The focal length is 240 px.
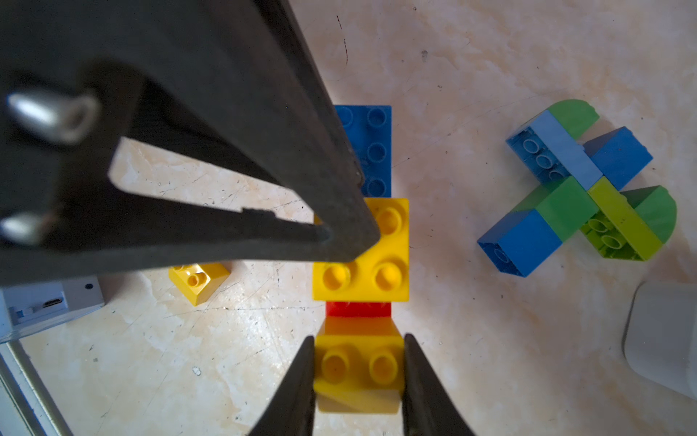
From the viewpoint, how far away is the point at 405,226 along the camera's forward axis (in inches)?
3.17

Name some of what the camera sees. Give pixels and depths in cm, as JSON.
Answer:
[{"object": "yellow square brick", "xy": [376, 264], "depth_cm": 7.7}]

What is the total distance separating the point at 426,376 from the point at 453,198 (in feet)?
0.55

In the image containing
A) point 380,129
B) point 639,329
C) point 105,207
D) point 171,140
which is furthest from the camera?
point 639,329

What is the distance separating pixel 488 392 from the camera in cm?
20.1

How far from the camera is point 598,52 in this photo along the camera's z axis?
9.05 inches

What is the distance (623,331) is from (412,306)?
180 millimetres

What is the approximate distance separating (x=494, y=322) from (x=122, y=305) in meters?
0.32

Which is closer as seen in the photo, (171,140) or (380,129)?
(171,140)

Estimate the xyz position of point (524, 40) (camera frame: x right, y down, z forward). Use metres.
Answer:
(0.164, -0.153, 0.231)

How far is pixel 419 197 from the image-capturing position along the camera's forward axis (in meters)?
0.22

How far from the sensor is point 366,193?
11.6cm

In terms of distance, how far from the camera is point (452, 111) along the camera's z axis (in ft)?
0.73

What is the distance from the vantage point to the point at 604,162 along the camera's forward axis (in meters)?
0.19

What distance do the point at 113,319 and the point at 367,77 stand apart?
0.969 feet

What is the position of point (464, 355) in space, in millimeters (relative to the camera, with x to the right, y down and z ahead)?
(94, 110, 204)

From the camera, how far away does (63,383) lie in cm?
20.0

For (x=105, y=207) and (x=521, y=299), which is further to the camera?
(x=521, y=299)
